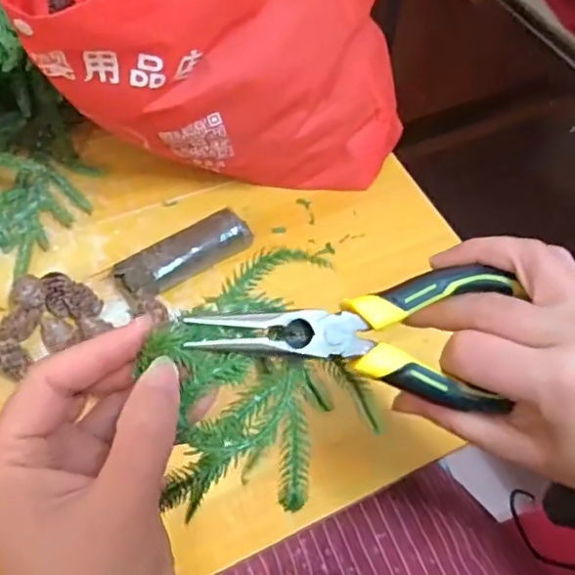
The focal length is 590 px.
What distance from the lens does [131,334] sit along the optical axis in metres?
0.218

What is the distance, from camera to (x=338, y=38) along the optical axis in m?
0.491

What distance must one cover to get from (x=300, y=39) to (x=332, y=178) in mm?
129

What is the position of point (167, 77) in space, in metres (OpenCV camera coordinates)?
(-0.080, -0.140, 0.395)

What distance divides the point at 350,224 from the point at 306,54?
0.493ft

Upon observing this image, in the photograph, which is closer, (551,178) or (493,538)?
(493,538)

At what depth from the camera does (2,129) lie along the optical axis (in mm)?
529

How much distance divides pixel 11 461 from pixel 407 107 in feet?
2.796

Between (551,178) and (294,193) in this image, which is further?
(551,178)

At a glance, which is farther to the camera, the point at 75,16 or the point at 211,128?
the point at 211,128

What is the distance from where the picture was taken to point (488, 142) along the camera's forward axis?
817 millimetres

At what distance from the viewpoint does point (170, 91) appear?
0.413 metres

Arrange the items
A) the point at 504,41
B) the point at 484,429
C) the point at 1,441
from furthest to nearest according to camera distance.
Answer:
1. the point at 504,41
2. the point at 484,429
3. the point at 1,441

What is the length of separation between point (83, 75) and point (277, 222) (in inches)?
8.10

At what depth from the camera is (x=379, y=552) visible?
17.25 inches

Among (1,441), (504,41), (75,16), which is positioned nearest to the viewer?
(1,441)

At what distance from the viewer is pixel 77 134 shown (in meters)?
0.550

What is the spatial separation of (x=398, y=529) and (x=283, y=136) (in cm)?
32.8

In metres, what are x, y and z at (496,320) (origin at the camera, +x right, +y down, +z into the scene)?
(0.085, 0.013, 0.241)

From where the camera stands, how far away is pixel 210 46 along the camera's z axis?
0.415 m

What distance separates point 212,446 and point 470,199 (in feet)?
2.456

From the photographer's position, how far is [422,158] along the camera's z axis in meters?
0.948

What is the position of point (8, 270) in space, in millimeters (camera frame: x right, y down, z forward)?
(-225, -14, 475)
